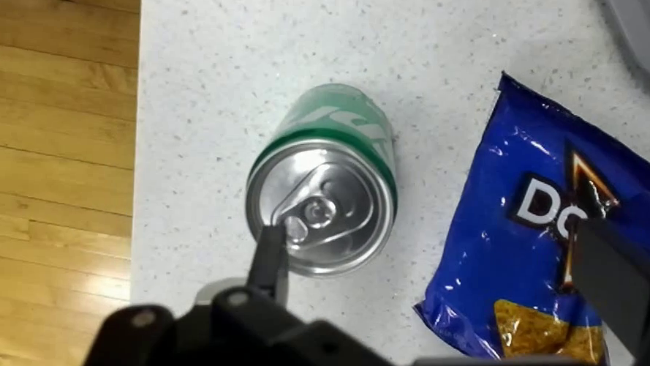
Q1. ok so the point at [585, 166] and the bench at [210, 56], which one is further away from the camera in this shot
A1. the bench at [210, 56]

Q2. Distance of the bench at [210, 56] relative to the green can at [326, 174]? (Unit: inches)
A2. 5.0 in

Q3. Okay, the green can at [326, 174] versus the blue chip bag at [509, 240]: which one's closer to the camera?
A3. the green can

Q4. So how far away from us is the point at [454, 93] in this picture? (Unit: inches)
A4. 10.9 in

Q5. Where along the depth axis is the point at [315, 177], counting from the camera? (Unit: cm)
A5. 18.8 cm

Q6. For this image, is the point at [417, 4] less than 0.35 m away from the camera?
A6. yes

